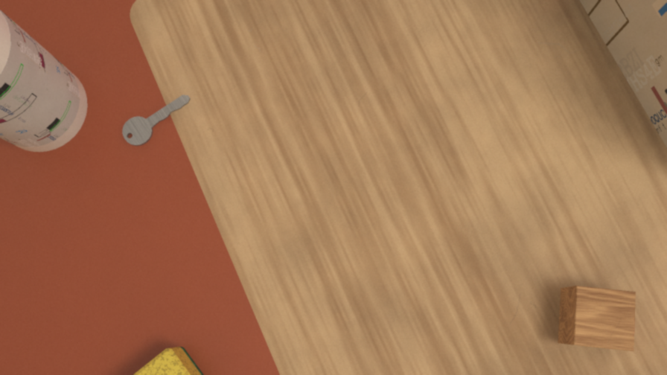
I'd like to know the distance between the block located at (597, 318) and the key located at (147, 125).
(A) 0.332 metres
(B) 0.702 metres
A
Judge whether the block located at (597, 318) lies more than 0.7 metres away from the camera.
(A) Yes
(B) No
B
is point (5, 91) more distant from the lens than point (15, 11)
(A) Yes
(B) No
B
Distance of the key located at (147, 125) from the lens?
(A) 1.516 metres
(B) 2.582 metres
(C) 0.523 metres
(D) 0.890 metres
C
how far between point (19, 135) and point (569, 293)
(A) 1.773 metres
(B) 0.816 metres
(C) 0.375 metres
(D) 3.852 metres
C
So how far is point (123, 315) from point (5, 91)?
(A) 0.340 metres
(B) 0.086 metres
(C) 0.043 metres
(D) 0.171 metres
D
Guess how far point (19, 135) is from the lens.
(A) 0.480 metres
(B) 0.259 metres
A
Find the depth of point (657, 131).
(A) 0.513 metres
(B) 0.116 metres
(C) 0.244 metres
A
